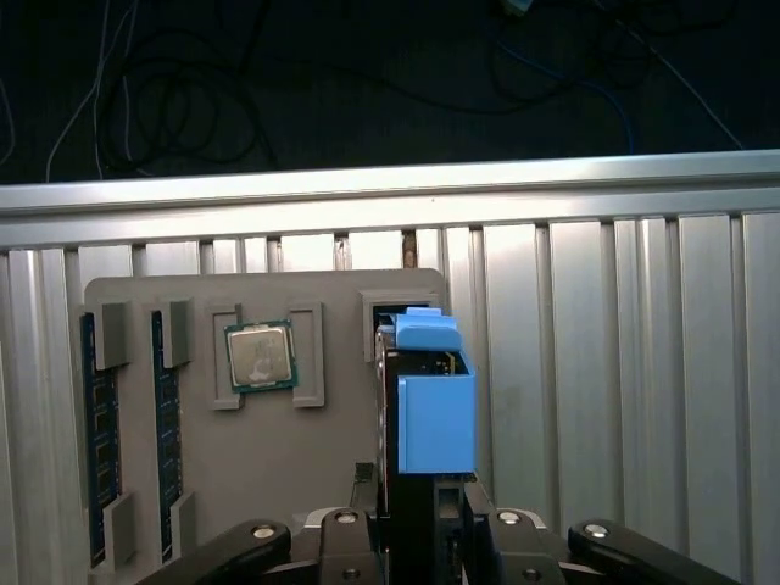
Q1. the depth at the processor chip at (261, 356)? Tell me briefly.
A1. About 26.4 cm.

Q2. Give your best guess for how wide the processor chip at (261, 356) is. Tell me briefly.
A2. Close to 3.5 cm.

